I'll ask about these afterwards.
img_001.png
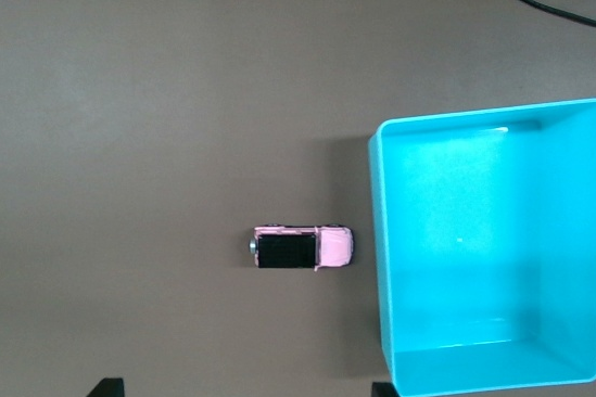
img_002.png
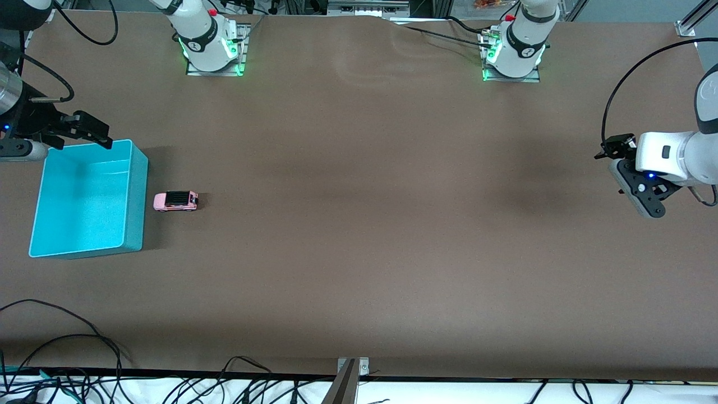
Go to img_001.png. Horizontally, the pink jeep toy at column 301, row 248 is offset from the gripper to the right.
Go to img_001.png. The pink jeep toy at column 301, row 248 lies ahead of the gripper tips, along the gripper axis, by 355 millimeters.
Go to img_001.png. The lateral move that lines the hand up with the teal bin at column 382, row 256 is 138 millimeters right.
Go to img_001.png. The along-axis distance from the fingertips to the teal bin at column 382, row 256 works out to 343 millimeters.
